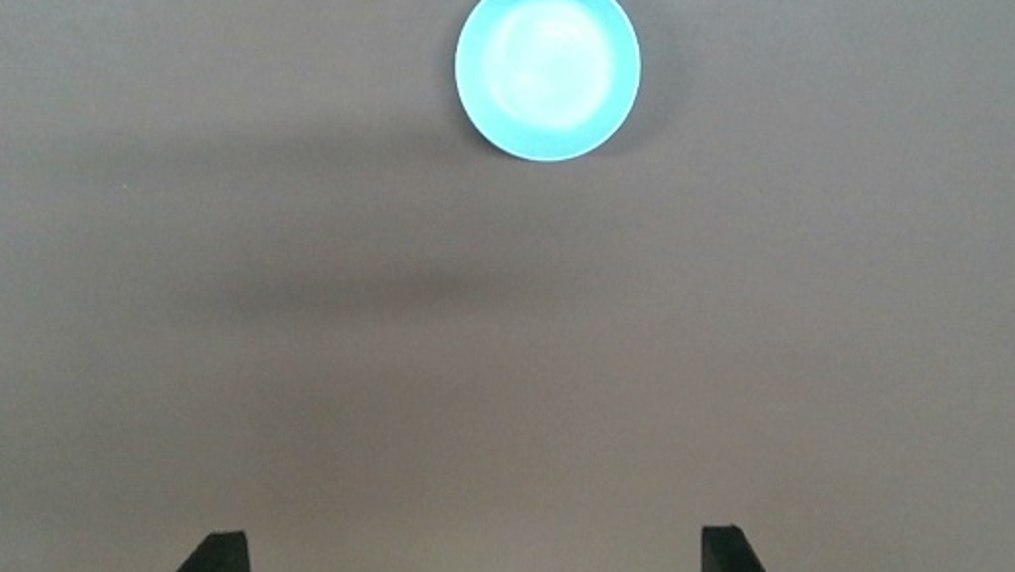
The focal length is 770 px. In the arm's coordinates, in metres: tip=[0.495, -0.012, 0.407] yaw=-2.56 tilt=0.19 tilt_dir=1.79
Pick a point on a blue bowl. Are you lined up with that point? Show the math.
Blue bowl: at (547, 50)
Spot straight below the gripper: (545, 179)
Error right in the image: about 0.002 m
Error up in the image: about 0.090 m
Image right, in the arm's axes = (cos(yaw), sin(yaw)) = (cos(-2.56), sin(-2.56)) = (-0.836, -0.549)
Image up, in the arm's axes = (-sin(yaw), cos(yaw)) = (0.549, -0.836)
Move = error right * image right + error up * image up = 0.002 * (-0.836, -0.549) + 0.090 * (0.549, -0.836) = (0.048, -0.076) m
Target = tip + move = (0.495, -0.012) + (0.048, -0.076) = (0.543, -0.088) m
Distance to move = sqrt(0.048^2 + (-0.076)^2) = 0.090 m
Lined up (within 0.02 m)? 0.090 >= 0.02, so no
